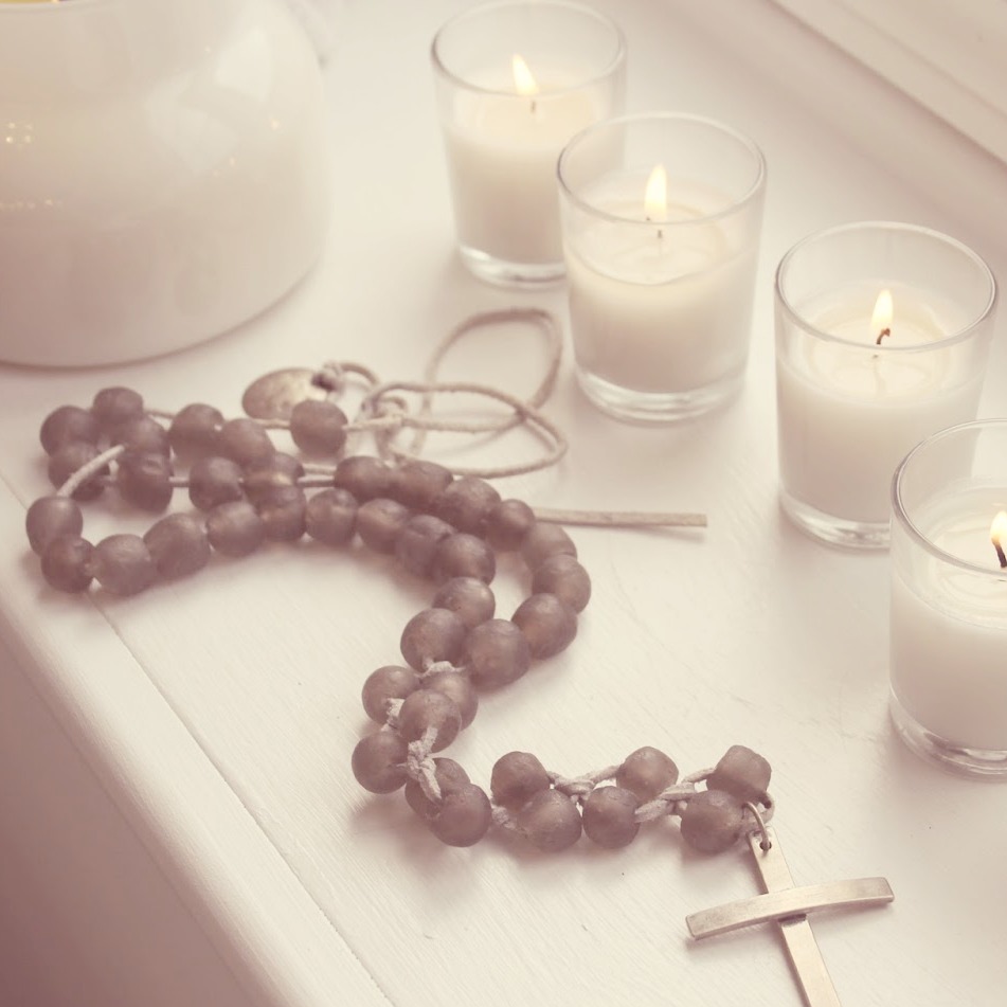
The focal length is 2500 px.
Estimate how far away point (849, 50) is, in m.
0.722
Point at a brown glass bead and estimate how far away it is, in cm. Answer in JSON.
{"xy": [380, 762], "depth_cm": 54.6}
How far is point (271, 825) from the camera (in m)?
0.551
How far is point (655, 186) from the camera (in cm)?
63.9
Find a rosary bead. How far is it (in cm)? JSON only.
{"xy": [712, 822], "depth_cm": 53.6}
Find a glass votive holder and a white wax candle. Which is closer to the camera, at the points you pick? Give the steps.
Glass votive holder: pixel (870, 365), depth ≈ 58.7 cm
White wax candle: pixel (1001, 623), depth ≈ 52.5 cm
Depths: 52.5 < 58.7
Answer: white wax candle
